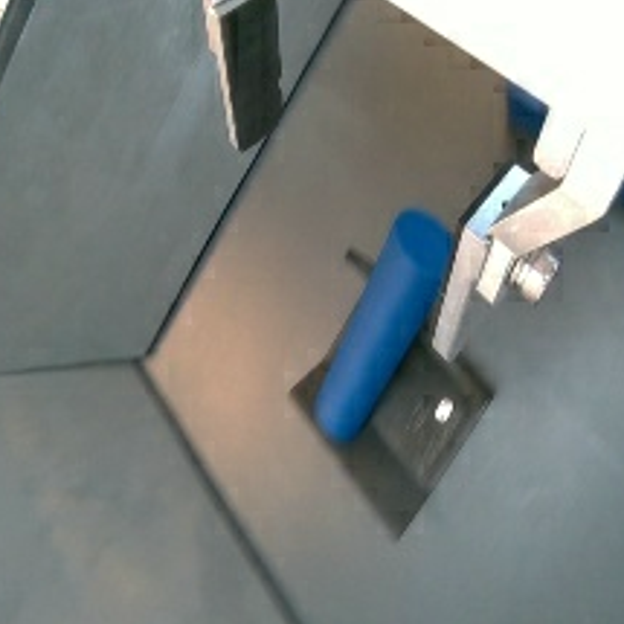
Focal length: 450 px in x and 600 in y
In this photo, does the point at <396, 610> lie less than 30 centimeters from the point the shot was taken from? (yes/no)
no

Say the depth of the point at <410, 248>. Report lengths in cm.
25.1 centimeters

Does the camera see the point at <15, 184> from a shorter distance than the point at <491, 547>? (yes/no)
no

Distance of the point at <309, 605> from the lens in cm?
39.5 centimeters

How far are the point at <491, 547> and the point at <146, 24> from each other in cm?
42.6 centimeters

